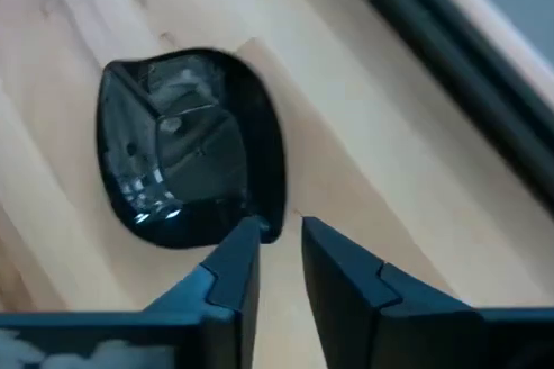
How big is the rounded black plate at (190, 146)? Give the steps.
True size ≈ 8.7 cm
Opposite edges: (183, 50), (197, 246)
Size in pixels = √((197 - 183)² + (246 - 50)²) = 196 px
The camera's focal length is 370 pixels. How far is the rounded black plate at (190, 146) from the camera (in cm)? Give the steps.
Depth = focal length × true size / size in pixels = 370 × 8.7 / 196 = 16.4 cm
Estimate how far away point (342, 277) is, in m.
0.073
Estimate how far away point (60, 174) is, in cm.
19.8
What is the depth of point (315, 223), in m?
0.101
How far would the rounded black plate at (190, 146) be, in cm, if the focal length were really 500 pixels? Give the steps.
Depth = focal length × true size / size in pixels = 500 × 8.7 / 196 = 22.2 cm
